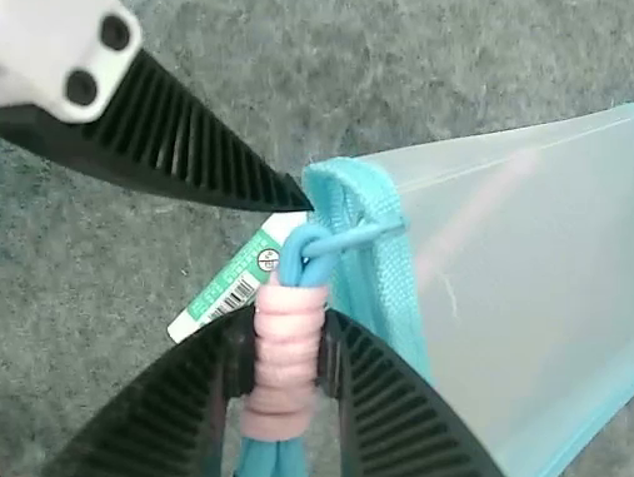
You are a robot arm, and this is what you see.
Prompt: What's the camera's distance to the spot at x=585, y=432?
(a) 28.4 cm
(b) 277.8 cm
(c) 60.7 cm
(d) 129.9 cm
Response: a

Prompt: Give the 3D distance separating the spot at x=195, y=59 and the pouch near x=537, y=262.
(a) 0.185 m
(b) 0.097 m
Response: a

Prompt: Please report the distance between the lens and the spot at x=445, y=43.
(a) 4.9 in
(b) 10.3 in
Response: b

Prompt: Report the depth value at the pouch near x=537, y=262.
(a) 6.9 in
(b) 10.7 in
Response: b

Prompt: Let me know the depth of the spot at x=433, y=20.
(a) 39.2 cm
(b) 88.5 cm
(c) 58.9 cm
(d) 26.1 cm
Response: d

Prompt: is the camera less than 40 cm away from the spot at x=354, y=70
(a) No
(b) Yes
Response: b

